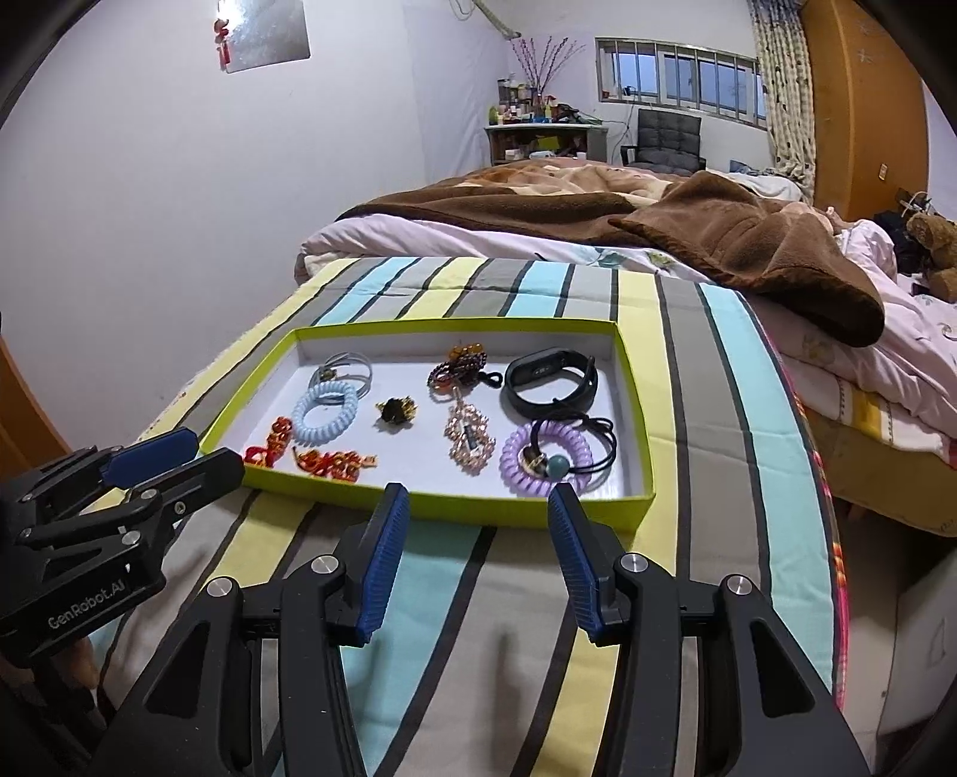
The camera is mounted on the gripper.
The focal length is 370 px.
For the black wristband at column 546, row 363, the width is 6.5 centimetres.
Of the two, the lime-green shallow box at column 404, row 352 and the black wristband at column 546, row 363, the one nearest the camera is the black wristband.
